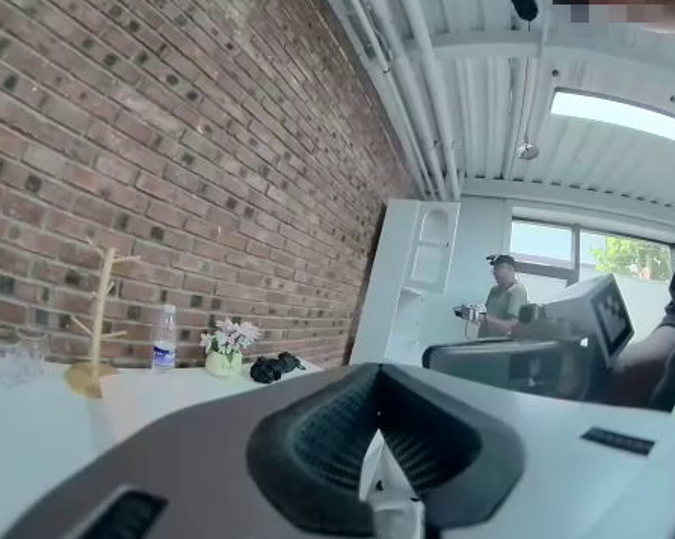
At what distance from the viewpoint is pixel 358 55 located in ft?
3.627

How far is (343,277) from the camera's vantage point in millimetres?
1461

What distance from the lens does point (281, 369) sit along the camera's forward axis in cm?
84.9

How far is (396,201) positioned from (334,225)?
0.651 m

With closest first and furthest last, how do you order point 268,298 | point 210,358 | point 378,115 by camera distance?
point 210,358 → point 268,298 → point 378,115

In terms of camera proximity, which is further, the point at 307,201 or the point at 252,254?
the point at 307,201

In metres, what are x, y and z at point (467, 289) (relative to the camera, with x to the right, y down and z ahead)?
(1.461, 0.241, 2.321)

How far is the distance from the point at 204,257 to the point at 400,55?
1.477 metres

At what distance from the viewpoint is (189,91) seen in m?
0.536

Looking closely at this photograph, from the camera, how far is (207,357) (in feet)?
2.444

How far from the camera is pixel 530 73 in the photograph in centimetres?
87.5

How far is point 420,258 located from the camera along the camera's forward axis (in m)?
1.478

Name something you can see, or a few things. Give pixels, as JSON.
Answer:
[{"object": "person", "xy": [508, 298]}]

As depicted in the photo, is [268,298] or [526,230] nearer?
[268,298]

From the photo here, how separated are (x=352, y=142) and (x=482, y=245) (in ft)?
6.534

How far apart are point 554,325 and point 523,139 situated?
91.76 inches

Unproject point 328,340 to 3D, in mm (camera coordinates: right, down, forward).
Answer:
(-64, 453, 1442)

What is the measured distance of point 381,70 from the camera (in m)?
1.184
